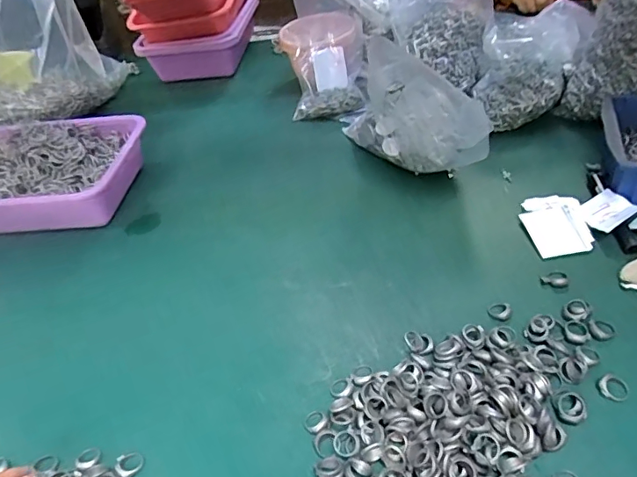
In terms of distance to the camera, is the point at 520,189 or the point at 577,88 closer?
the point at 520,189

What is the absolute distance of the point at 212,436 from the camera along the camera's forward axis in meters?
0.47

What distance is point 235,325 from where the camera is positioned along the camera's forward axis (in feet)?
1.84

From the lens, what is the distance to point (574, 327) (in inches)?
19.28

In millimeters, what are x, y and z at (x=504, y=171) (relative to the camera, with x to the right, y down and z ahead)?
(275, -98, 718)

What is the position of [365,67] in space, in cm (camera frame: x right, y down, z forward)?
(8.6, -31.7, 90.8)

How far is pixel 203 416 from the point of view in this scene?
490mm

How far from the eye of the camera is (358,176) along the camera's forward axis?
2.457ft

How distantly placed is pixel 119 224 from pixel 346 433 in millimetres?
489

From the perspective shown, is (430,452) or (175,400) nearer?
(430,452)

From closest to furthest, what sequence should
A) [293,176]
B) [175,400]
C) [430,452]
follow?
[430,452] → [175,400] → [293,176]

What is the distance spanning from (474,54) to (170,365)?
69.5cm

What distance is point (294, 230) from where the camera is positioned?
655mm

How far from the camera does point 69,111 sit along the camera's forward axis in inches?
38.87

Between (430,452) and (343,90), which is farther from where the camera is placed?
(343,90)

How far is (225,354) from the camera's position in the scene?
21.23 inches

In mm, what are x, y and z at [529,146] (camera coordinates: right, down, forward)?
(333, -146, 767)

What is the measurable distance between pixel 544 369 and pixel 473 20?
660 mm

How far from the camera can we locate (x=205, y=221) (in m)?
0.73

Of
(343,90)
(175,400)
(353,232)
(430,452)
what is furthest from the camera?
(343,90)

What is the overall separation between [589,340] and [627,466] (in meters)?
0.12

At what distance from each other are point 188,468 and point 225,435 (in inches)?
1.63

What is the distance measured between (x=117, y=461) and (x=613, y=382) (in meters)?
0.46
